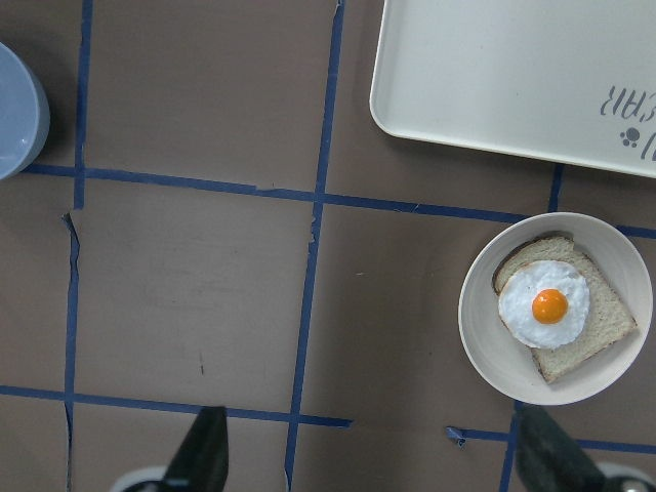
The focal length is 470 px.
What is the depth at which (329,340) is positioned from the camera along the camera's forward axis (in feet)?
1.65

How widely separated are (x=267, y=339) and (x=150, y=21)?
1.109 feet

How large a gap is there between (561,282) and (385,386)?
21.0cm

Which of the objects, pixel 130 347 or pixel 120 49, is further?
pixel 130 347

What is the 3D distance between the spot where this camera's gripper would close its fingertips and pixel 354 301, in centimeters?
33.8

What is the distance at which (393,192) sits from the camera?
0.48 meters

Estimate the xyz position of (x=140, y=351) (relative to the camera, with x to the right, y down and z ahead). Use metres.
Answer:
(-0.203, 0.112, 0.501)

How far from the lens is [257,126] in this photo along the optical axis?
47.3 centimetres

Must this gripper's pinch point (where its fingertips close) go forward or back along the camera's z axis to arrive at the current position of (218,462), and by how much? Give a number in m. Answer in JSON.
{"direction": "back", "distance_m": 0.024}

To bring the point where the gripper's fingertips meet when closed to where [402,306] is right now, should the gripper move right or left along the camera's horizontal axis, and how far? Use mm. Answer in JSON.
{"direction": "right", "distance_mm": 62}

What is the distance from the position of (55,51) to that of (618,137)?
56.7cm

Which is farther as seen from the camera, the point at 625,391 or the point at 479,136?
the point at 625,391

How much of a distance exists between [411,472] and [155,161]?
1.413ft

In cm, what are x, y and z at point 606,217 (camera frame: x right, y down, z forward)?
(28.5, -2.8, 49.3)

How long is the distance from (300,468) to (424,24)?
0.48 metres

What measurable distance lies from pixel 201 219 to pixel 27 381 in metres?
0.26

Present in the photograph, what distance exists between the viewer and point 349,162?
0.48 m

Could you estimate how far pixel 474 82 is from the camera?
0.47 meters

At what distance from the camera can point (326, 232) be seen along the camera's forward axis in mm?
489

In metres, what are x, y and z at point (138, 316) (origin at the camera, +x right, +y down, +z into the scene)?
(-0.203, 0.074, 0.496)

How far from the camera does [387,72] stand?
0.47m

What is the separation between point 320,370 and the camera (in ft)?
1.67

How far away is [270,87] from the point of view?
0.47 metres

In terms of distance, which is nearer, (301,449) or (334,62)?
(334,62)

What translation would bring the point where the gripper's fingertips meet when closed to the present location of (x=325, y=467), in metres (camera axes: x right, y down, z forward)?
(-0.020, 0.187, 0.362)
